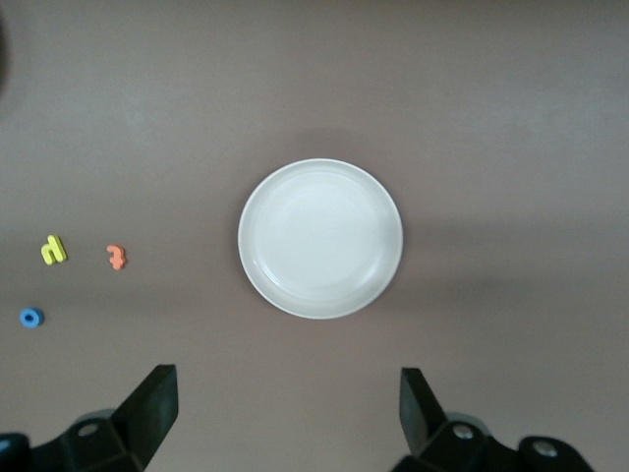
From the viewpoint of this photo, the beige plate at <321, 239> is 48 cm away.
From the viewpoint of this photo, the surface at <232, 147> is 46 cm away.
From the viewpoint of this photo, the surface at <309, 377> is 52 cm away.
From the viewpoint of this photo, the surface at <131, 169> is 47 cm away.
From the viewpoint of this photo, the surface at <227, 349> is 51 cm away.
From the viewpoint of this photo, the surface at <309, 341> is 51 cm away.
